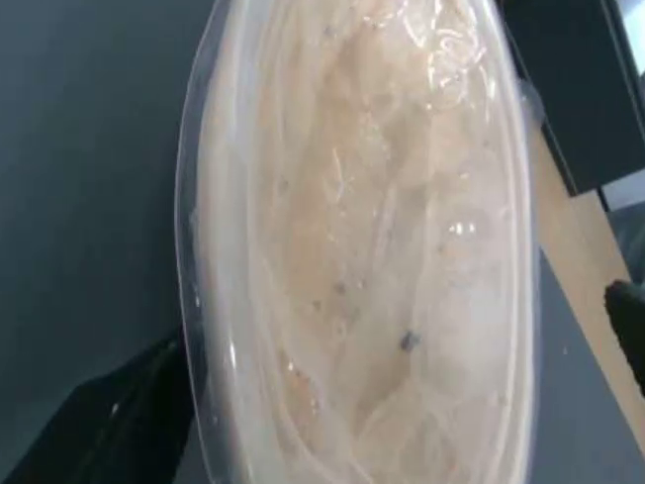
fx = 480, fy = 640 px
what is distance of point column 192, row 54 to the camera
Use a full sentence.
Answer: The camera sees point column 192, row 54 at a depth of 18.8 cm.
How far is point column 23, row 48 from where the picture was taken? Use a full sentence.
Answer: From the lens, point column 23, row 48 is about 14.5 cm away.
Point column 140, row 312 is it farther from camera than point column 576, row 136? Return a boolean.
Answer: false
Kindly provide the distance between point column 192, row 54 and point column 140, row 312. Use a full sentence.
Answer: Taking depth into account, point column 192, row 54 and point column 140, row 312 are 7.8 cm apart.
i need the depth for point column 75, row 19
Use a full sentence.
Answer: Judging by eye, point column 75, row 19 is 15.8 cm from the camera.
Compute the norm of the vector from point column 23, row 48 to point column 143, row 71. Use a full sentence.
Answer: The segment joining point column 23, row 48 and point column 143, row 71 has a length of 3.6 cm.
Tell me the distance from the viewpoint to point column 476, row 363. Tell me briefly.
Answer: Point column 476, row 363 sits 17.6 cm from the camera.
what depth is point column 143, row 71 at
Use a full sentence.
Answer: In camera coordinates, point column 143, row 71 has a depth of 17.1 cm.
